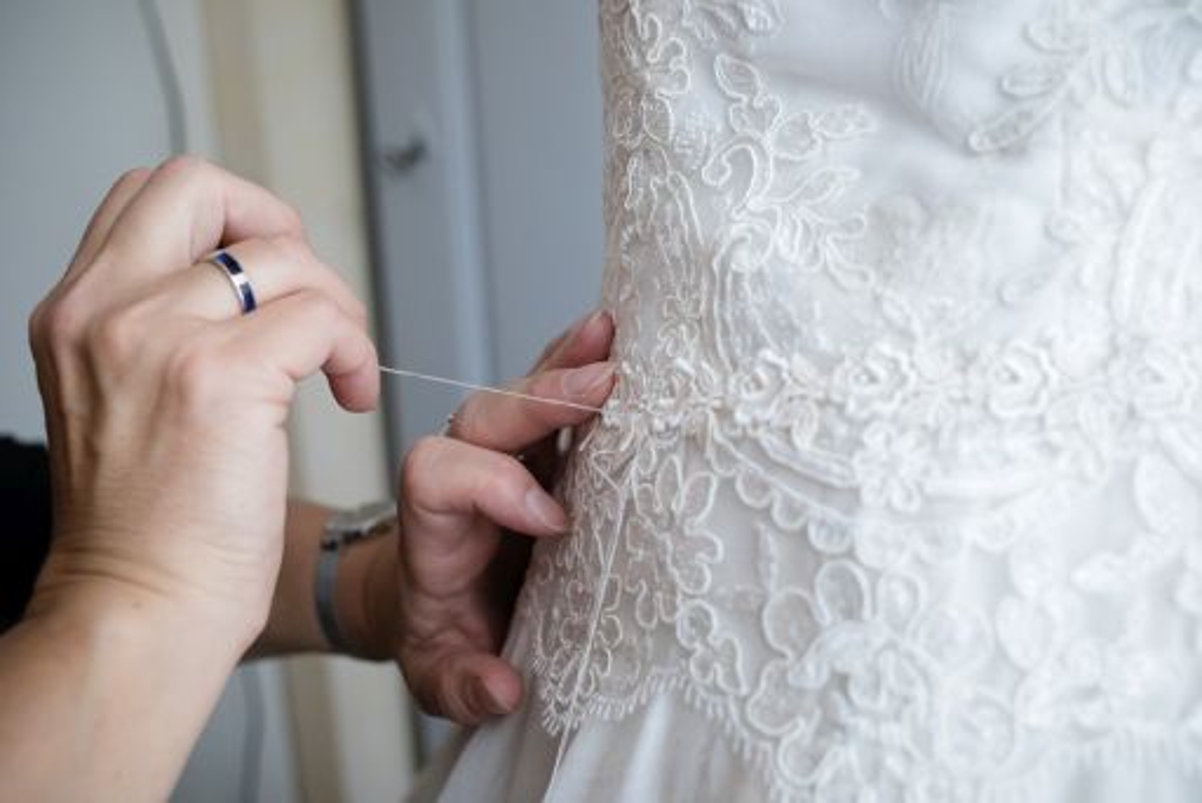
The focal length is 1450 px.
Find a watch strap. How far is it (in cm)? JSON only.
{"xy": [327, 599], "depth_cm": 48.1}
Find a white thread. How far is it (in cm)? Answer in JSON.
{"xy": [487, 388], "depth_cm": 40.3}
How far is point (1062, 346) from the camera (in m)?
0.298
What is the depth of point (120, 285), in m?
0.333
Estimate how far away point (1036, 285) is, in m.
0.300
